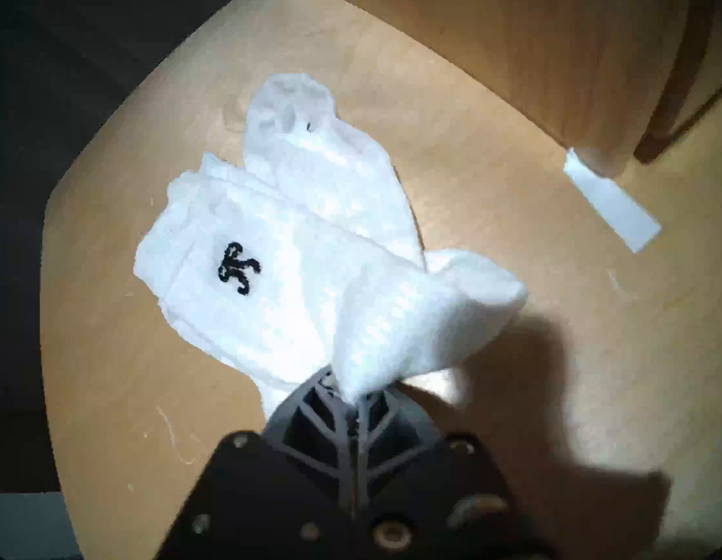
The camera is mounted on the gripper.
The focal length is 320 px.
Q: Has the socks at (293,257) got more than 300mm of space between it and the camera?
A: no
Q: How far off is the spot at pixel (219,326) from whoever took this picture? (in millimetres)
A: 144mm
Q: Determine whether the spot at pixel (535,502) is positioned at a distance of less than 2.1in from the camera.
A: no
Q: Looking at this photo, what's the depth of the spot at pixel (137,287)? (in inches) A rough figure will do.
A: 7in
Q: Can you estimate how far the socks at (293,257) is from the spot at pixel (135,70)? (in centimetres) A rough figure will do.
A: 83cm
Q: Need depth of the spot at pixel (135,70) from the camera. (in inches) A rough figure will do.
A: 24in
